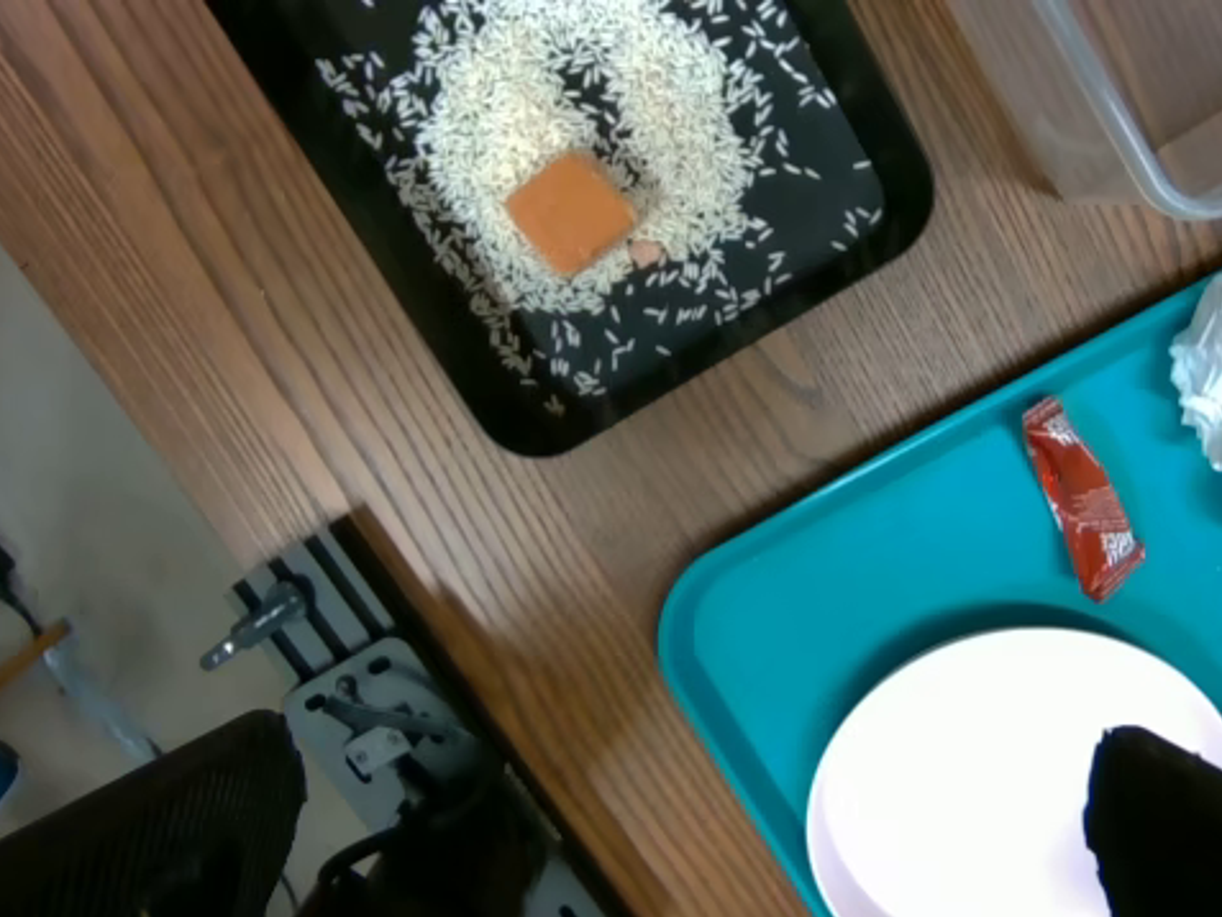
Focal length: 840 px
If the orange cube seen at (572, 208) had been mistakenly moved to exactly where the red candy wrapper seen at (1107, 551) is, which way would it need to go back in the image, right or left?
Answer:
left
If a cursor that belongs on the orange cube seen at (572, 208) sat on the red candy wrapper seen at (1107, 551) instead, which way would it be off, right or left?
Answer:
right
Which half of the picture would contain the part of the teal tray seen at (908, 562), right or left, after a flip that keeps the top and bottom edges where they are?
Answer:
left
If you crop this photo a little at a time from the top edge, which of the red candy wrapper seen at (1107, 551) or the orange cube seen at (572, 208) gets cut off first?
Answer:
the orange cube
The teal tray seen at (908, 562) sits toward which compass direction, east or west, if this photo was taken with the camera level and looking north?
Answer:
east
